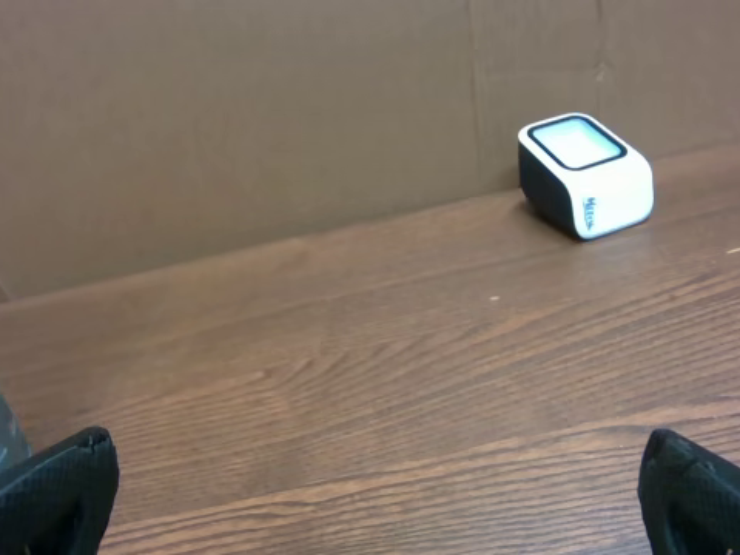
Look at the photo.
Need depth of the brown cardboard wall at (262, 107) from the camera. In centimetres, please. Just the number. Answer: 55.4
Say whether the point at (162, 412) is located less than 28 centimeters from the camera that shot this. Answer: no
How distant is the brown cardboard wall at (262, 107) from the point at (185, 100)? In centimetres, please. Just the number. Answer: 8.3
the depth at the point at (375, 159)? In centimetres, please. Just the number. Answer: 59.2
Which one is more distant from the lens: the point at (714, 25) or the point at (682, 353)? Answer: point at (714, 25)
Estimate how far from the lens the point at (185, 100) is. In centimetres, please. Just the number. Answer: 54.4
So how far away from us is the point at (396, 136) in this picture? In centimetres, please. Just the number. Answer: 58.1
